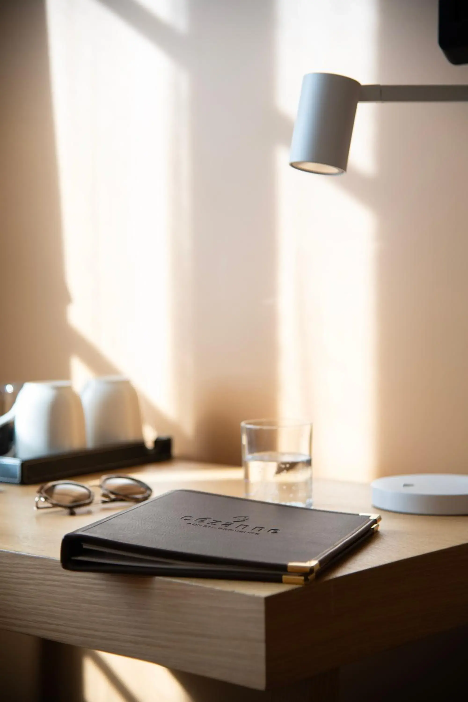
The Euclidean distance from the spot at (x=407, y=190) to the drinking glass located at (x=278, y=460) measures 0.38 m.
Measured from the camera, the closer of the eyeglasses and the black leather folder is the black leather folder.
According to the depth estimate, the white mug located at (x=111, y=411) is 1.66 m from the camera.
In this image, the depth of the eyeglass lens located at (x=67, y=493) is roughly 1.36 m.
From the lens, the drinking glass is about 1.37 m away.
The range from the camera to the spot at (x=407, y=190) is 1.50 m.
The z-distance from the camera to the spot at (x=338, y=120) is 1.25 m.
